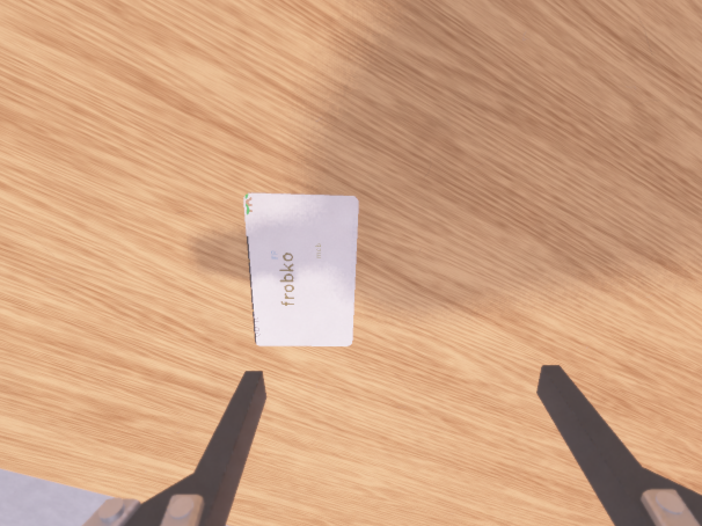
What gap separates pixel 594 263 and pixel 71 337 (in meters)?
0.283

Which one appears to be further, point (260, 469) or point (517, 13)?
point (260, 469)

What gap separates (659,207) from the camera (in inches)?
7.54

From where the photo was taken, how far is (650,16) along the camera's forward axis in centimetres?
15.7

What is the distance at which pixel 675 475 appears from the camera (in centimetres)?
27.6

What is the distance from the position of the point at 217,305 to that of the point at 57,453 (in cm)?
15.3

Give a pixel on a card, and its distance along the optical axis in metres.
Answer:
[301, 268], 0.197 metres

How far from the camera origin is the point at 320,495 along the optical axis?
0.269 meters

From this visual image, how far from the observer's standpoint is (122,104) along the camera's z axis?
0.164 metres

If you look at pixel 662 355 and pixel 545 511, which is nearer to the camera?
pixel 662 355

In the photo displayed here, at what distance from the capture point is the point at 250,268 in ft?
0.642

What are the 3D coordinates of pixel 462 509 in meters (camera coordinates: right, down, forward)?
(0.082, 0.182, 0.281)

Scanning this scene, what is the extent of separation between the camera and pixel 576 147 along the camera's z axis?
0.178 m

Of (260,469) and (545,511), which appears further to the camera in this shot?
(545,511)

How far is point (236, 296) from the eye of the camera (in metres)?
0.203

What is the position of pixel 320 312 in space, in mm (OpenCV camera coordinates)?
(-16, 27, 208)

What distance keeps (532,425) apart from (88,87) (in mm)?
302

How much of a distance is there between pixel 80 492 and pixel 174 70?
2017 millimetres
